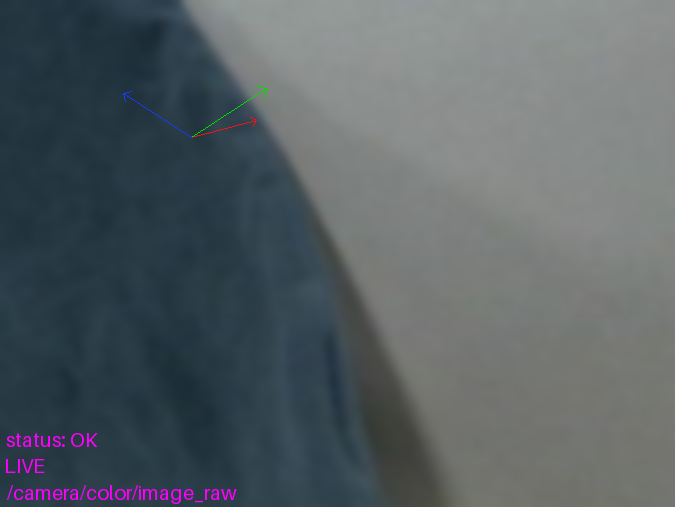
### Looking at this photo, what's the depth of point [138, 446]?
27.3 cm

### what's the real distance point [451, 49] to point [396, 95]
1.6 cm

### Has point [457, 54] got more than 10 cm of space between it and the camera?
yes

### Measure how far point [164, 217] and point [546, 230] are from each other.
8.8 cm

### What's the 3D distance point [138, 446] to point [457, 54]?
11.5 cm

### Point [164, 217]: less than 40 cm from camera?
yes

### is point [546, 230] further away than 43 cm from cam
no

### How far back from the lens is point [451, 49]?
26.3 cm

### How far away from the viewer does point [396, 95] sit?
26.6 cm

